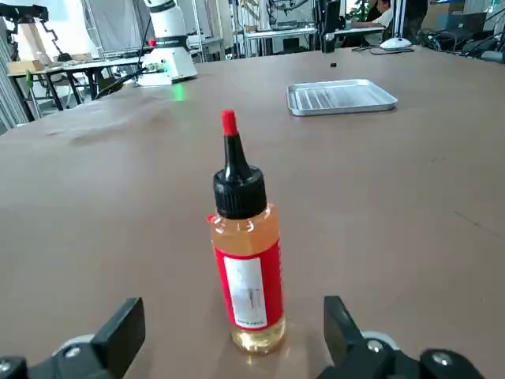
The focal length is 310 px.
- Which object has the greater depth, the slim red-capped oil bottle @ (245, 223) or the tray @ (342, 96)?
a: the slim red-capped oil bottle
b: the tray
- b: the tray
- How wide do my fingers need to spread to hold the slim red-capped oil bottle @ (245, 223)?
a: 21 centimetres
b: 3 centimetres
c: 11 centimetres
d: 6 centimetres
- b: 3 centimetres
